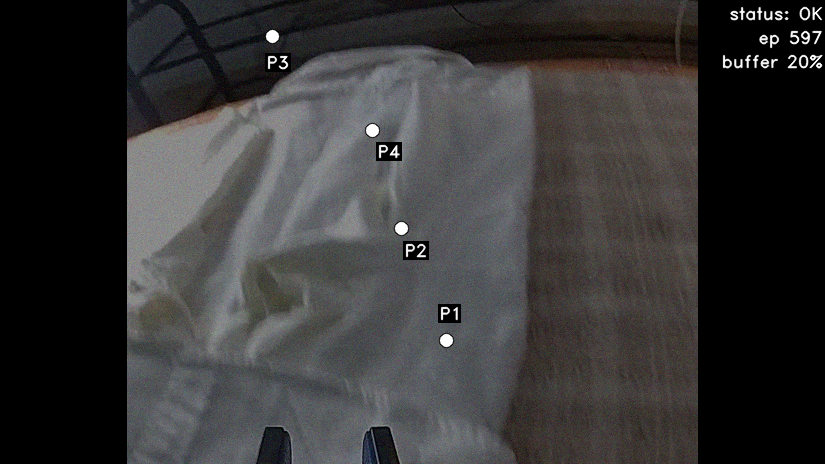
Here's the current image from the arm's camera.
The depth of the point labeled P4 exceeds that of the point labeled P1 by 12.9 cm.
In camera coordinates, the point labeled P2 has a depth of 25.4 cm.
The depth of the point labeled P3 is 93.4 cm.
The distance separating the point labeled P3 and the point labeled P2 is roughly 83.5 cm.
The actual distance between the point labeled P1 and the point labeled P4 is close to 17.6 cm.
